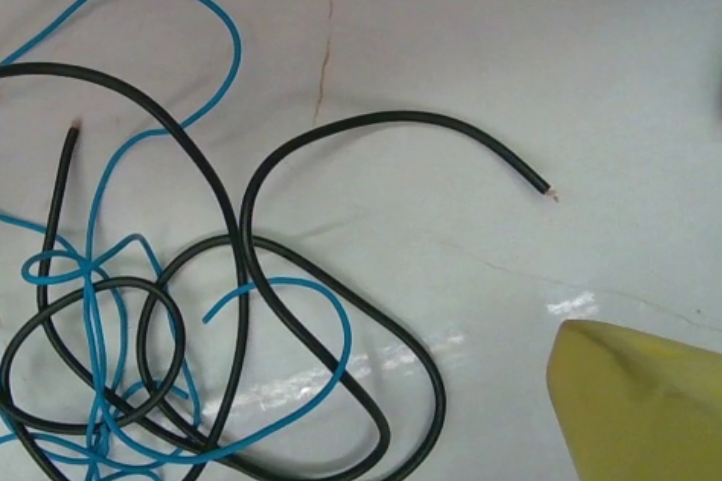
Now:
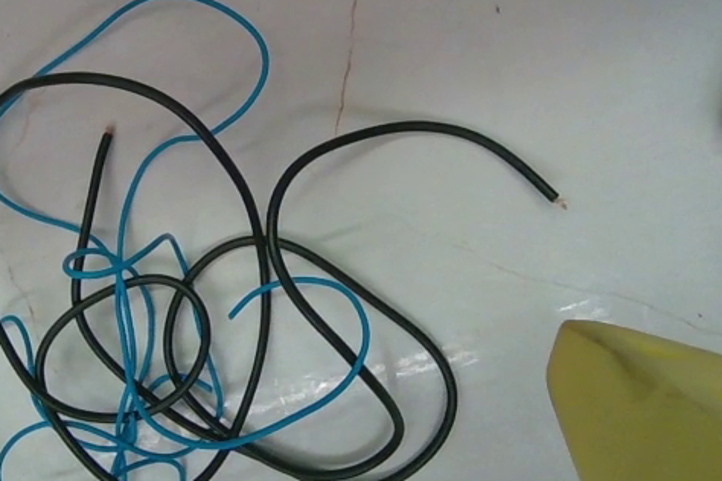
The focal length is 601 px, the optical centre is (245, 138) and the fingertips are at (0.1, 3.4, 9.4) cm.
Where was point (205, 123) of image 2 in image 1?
[174, 117]
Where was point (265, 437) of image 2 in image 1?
[247, 447]
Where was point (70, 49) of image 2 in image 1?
[33, 38]
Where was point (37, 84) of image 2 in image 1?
out of view
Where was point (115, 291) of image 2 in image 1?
[83, 295]
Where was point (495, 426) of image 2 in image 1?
[488, 430]
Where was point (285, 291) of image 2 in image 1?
[260, 293]
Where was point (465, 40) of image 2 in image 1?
[449, 24]
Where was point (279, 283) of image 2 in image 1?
[254, 285]
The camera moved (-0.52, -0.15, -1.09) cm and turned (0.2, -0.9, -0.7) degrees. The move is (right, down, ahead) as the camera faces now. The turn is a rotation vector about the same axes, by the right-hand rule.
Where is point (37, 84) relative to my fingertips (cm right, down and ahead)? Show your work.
In image 1: out of view, so can't triangulate
Depth ≈ 20.1 cm
Right of the camera = (x - centre x) × depth / focal length = (37 - 245) × 20.1 / 601 = -7.0 cm
Down from the camera = (y - centre y) × depth / focal length = (84 - 138) × 20.1 / 601 = -1.8 cm
Offset = (right, down, depth) - fingertips = (-7.0, -1.8, 20.1) - (0.1, 3.4, 9.4) = (-7.1, -5.2, 10.7) cm
Is that point where the fingertips would close? no
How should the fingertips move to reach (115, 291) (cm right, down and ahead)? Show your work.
In image 1: (83, 295)
Lens distortion: small
Corrected for the turn = (83, 295) rotated by (-0.2, 0.9, 0.7) degrees = (91, 295)
Disparity in x = 91 - 115 = -24 px
Pixels from centre = 91 - 245 = -154 px
Depth = (focal length × move right - pixels from centre × move ahead) / disparity = (601 × (-0.52) - (-154) × (-1.09)) / (-24) = (-312.52 - 167.86) / (-24) = -480.38 / (-24) = 20.0 cm
Right of the camera = (x - centre x) × depth / focal length = (115 - 245) × 20.0 / 601 = -4.3 cm
Down from the camera = (y - centre y) × depth / focal length = (291 - 138) × 20.0 / 601 = 5.1 cm
Offset = (right, down, depth) - fingertips = (-4.3, 5.1, 20.0) - (0.1, 3.4, 9.4) = (-4.4, 1.7, 10.6) cm
Is that point where the fingertips would close? no
